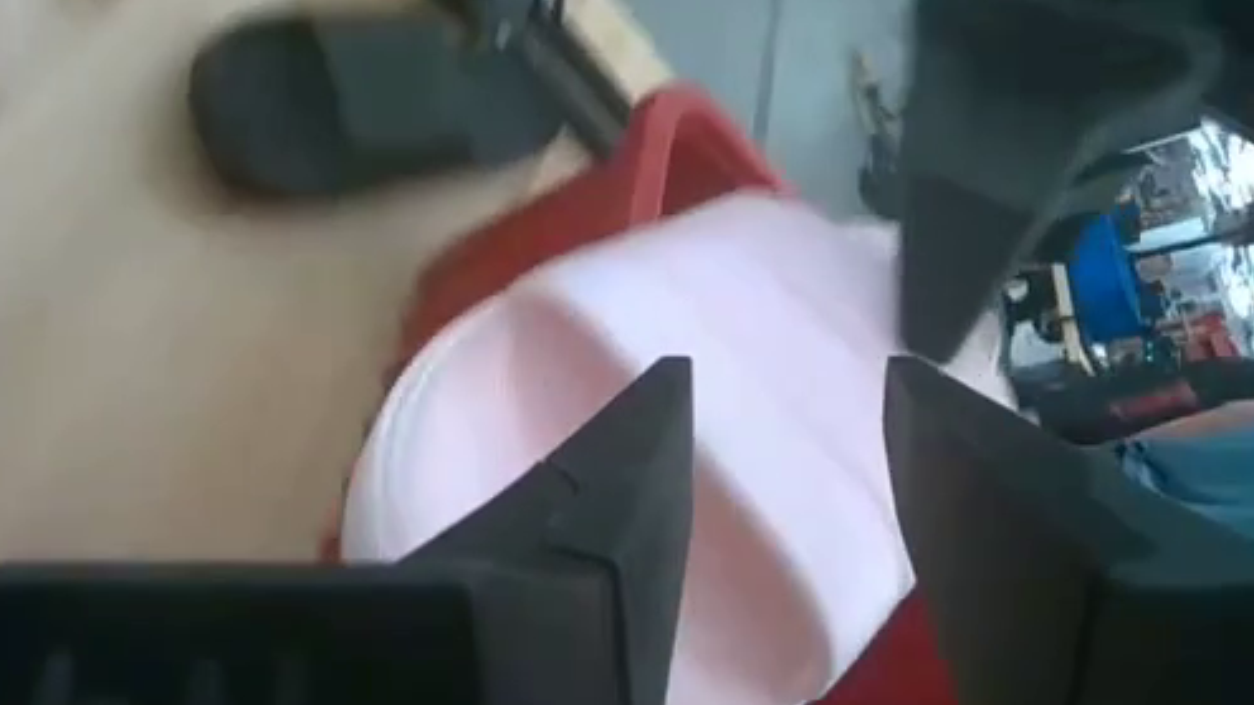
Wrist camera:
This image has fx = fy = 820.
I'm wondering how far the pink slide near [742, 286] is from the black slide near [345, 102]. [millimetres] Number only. 318
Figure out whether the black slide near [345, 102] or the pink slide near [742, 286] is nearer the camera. pink slide
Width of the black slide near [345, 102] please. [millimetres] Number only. 93
